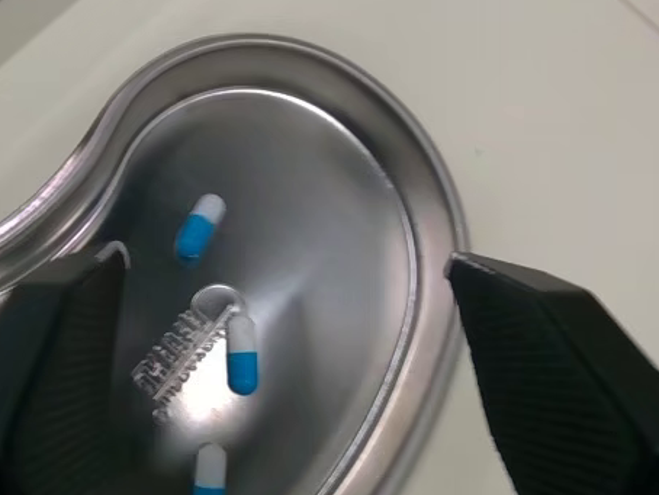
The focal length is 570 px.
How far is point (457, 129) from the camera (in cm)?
19.3
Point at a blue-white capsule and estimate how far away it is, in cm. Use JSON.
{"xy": [240, 331], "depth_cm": 15.9}
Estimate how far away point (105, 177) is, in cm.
15.0
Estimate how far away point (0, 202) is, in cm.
15.9
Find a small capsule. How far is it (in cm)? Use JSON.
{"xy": [195, 235], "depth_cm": 15.8}
